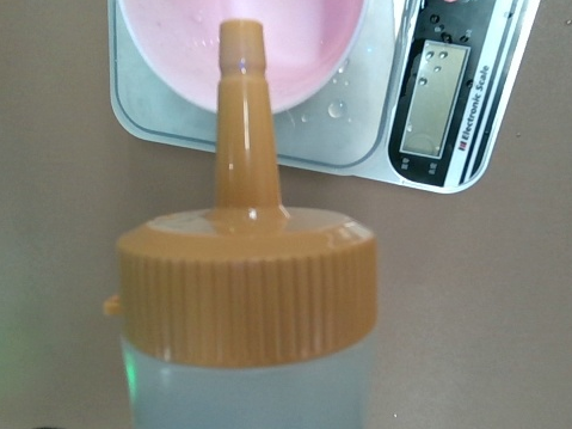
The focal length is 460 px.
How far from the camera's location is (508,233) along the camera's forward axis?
0.266 meters

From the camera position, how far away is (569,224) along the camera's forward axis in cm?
25.6

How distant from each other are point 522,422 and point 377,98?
0.248 metres

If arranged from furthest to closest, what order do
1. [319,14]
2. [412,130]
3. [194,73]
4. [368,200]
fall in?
[368,200] > [412,130] > [319,14] > [194,73]

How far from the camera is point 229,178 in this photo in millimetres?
117

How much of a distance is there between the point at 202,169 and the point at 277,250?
23.0 centimetres

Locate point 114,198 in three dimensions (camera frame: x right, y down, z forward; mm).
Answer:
(-116, -10, 317)

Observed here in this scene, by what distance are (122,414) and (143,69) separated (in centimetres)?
29.3

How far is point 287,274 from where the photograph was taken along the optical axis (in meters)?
0.073

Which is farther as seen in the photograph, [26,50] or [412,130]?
[26,50]

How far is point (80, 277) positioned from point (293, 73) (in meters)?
0.236

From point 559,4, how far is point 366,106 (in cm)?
10.7

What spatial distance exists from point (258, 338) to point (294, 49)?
0.567 feet

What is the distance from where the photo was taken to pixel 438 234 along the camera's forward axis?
10.83 inches

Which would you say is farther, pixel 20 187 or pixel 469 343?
pixel 20 187

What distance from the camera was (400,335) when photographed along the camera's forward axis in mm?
304

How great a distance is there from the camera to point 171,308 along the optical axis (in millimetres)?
72

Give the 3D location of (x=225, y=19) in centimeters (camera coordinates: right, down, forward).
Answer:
(-2.5, -8.1, 19.7)

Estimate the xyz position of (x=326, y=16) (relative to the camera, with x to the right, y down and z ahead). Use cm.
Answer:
(1.8, -8.8, 20.9)

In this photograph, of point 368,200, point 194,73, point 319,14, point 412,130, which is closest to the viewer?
point 194,73

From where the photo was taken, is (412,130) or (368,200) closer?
(412,130)

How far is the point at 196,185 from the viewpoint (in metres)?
0.301

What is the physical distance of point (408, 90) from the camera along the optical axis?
0.765 ft
